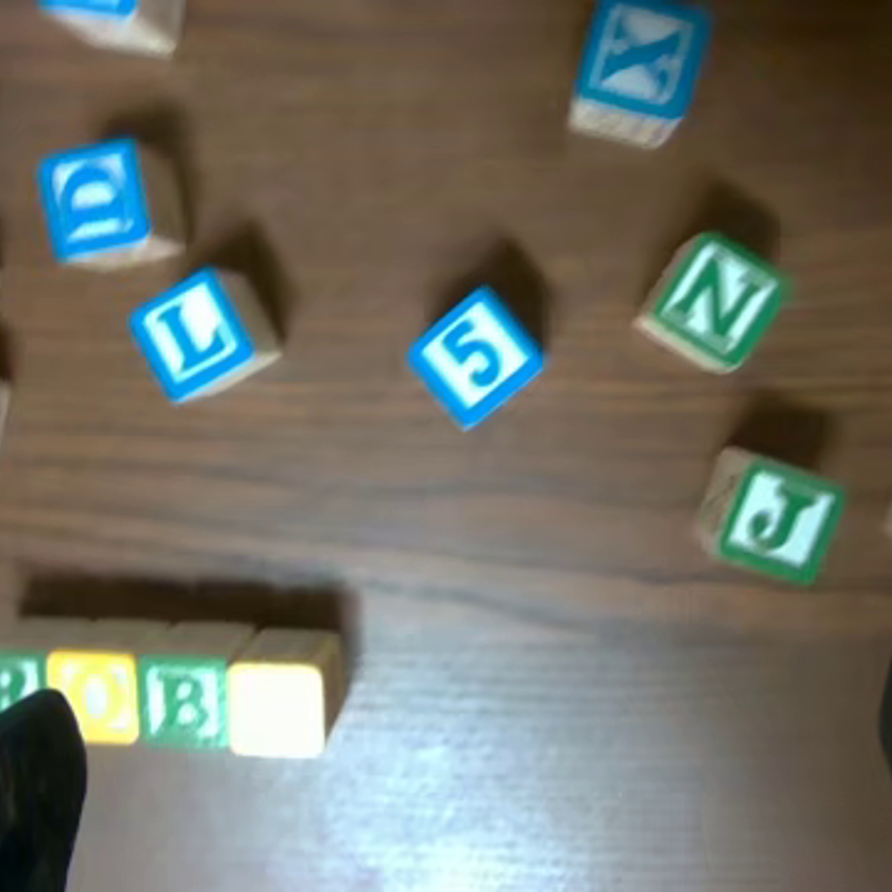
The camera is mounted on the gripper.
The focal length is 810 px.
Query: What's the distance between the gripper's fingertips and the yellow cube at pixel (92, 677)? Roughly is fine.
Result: From the end effector fingertips to the yellow cube at pixel (92, 677) it is 0.21 m.
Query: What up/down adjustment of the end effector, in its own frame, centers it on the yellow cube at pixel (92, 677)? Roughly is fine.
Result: The TCP, moving up or down in the end effector's frame to center on the yellow cube at pixel (92, 677), needs to go 0.11 m down.
